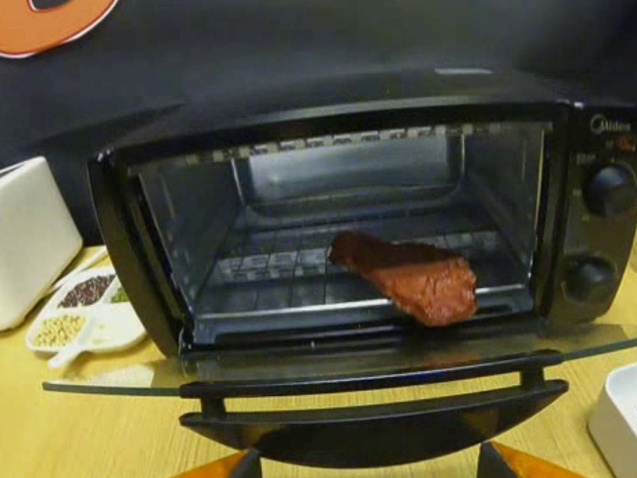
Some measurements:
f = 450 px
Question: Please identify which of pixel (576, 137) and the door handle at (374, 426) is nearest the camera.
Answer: Pretty sure it's the door handle at (374, 426).

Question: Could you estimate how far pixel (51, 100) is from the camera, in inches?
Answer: Its depth is about 20.1 inches.

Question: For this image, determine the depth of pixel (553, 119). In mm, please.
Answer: 202 millimetres.

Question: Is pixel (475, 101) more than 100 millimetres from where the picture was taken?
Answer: Yes

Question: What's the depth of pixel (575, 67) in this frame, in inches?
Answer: Estimated at 19.8 inches.

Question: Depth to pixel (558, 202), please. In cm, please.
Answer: Approximately 21.9 centimetres.

